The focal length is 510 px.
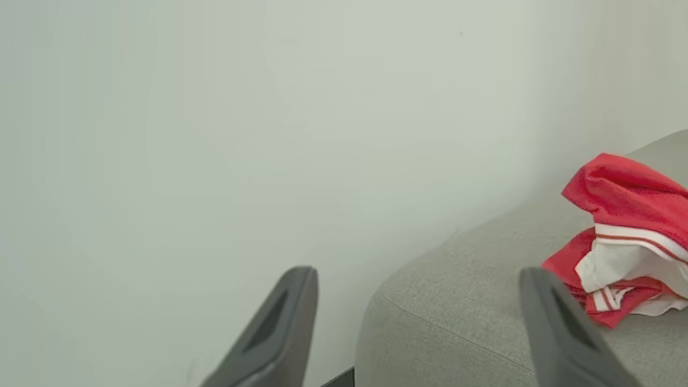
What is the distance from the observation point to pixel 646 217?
16.18 inches

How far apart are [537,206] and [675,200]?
343 millimetres

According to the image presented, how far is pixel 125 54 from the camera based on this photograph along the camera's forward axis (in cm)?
62.9

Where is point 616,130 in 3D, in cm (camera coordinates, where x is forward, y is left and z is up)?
(135.9, -77.1, 18.2)

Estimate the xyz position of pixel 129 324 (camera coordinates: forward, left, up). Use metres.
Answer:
(0.696, 0.270, -0.168)

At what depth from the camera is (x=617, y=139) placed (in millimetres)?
1381

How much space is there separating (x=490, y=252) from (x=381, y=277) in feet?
1.154

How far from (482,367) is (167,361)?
45.6 centimetres

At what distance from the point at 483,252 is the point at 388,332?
15.4 centimetres

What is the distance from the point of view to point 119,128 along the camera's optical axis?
25.26 inches

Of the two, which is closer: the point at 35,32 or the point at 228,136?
the point at 35,32

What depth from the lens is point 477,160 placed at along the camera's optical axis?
1.034 metres

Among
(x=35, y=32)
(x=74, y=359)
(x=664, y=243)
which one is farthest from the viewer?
(x=74, y=359)

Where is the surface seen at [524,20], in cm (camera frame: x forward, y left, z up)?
(101.6, -36.9, 35.7)

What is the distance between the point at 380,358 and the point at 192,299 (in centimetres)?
28.5

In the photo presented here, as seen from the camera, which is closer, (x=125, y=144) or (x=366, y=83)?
(x=125, y=144)

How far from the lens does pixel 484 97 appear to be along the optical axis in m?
1.001

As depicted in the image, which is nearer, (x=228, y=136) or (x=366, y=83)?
(x=228, y=136)

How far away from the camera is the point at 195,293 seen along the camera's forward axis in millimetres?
741

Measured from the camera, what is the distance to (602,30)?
1202 mm

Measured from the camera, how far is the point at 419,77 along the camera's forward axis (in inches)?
35.02

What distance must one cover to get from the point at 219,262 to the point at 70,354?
204 mm

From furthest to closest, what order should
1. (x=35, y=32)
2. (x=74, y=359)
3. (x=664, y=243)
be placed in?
(x=74, y=359), (x=35, y=32), (x=664, y=243)
